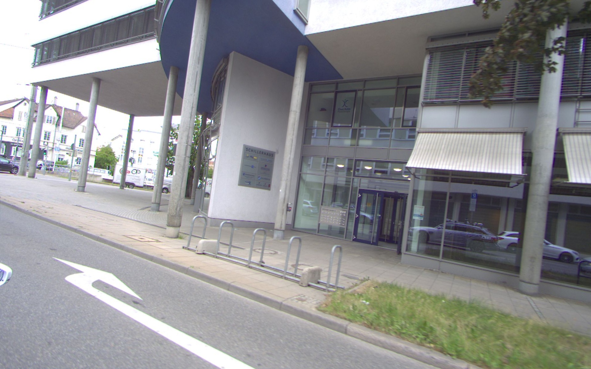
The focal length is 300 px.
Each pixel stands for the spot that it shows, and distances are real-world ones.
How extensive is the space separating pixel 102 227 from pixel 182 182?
2422mm

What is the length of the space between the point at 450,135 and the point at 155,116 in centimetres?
2622

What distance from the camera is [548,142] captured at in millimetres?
7440

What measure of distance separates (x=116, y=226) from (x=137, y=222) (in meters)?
1.99

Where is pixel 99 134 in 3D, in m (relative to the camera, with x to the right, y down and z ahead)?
(-43.99, -12.58, 67.78)

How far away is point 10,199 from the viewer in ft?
35.7

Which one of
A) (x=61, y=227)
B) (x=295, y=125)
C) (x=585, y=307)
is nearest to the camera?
(x=585, y=307)

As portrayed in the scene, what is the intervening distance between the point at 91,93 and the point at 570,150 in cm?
2749

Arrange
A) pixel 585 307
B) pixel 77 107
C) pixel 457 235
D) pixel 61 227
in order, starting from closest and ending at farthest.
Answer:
1. pixel 585 307
2. pixel 61 227
3. pixel 457 235
4. pixel 77 107

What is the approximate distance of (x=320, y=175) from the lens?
14323mm

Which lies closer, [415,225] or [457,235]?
[415,225]

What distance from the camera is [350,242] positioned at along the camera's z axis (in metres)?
13.0

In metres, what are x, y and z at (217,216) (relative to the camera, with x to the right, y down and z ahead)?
(-3.29, 0.95, 12.58)

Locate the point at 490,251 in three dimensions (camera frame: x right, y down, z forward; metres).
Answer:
(7.88, 2.29, 12.35)

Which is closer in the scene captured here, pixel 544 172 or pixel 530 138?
pixel 544 172

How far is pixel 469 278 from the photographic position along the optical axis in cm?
849

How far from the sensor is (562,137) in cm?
785

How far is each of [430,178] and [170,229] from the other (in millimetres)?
8777

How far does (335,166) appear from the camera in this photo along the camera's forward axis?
16.2 m

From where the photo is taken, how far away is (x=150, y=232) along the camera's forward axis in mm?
8991

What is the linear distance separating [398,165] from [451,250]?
419 cm

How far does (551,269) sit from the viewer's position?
11655mm

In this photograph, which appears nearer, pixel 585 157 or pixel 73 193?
pixel 585 157
